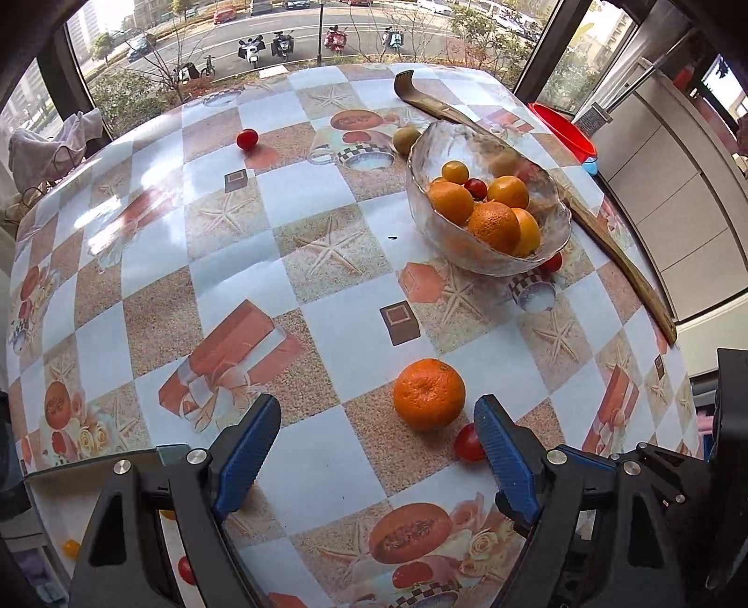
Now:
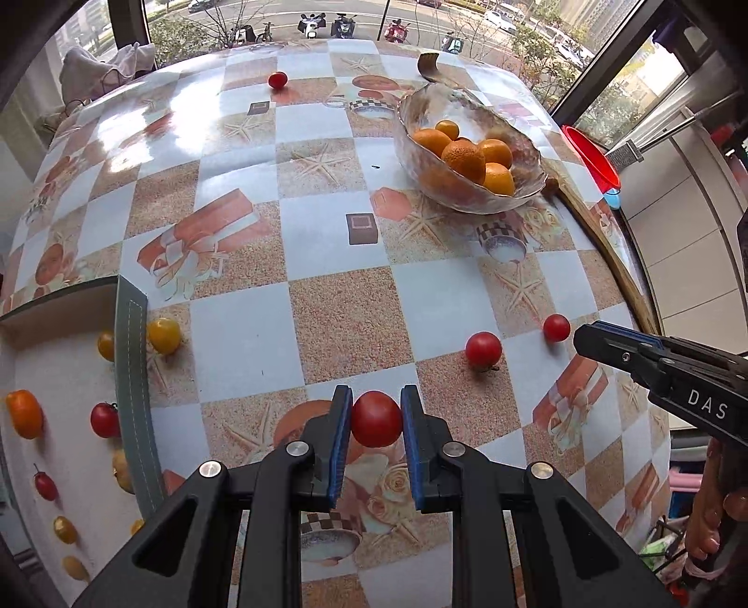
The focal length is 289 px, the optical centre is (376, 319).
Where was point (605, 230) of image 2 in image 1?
[614, 234]
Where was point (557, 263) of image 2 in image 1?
[583, 293]
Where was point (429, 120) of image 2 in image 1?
[433, 163]
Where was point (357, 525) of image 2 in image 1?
[454, 585]
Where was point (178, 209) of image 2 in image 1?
[185, 335]
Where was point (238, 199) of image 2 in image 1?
[252, 314]
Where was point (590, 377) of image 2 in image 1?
[624, 394]
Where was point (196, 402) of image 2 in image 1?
[283, 536]
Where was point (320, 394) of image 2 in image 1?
[404, 501]
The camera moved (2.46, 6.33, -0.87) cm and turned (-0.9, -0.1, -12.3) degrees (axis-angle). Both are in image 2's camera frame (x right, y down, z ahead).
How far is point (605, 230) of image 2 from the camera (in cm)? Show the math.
In image 1: (614, 234)
Lens distortion: too large to triangulate
Depth by eye: about 24.9 cm
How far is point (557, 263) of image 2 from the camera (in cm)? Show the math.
In image 1: (583, 293)
Lens distortion: too large to triangulate
Depth by eye: about 21.8 cm
